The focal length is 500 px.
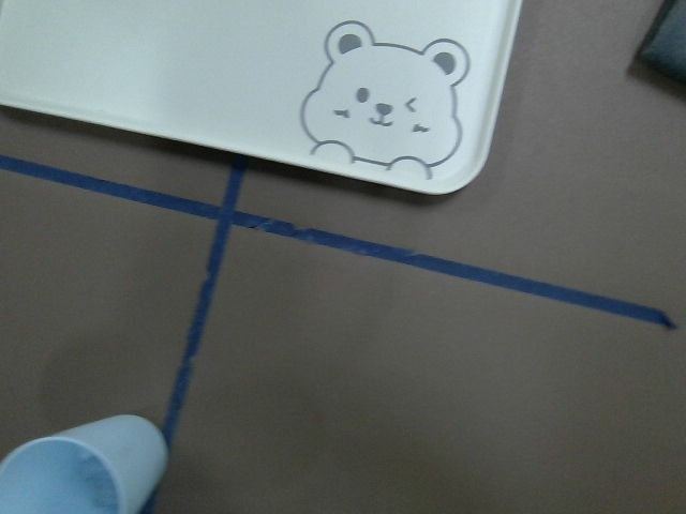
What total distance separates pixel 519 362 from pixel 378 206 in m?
0.145

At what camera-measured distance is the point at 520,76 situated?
1.138ft

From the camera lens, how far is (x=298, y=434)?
0.344 m

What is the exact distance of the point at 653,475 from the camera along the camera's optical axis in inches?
13.12

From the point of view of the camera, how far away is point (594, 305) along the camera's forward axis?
33.9 centimetres

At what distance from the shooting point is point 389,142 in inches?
13.67

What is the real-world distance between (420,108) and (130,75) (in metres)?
0.209

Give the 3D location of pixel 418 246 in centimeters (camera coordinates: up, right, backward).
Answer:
(0.6, 5.2, -34.5)

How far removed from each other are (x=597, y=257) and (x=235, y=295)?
25.2 cm

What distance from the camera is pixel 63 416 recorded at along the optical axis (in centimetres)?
35.0

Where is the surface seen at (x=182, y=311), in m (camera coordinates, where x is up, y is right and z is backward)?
(-0.039, -0.114, -0.350)

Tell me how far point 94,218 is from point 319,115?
0.581 feet

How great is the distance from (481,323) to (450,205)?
0.085 metres

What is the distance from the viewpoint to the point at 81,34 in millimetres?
359

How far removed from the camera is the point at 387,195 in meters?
0.347

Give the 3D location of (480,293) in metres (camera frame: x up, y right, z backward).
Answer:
(-0.027, 0.094, -0.343)

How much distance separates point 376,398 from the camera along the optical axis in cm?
34.3

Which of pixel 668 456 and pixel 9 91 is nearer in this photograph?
pixel 668 456

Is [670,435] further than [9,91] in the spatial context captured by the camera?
No

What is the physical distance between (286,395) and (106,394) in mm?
128
